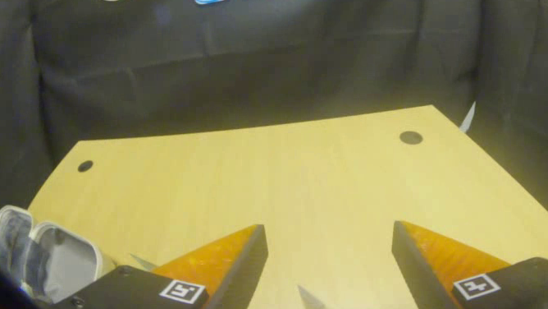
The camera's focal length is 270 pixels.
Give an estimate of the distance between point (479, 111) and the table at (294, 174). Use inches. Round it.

Approximately 27in

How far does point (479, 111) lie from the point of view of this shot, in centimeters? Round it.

Approximately 67cm

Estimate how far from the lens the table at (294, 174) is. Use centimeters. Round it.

Approximately 48cm

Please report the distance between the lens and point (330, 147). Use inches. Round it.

Approximately 22in

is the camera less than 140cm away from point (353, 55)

Yes

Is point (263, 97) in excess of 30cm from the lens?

Yes

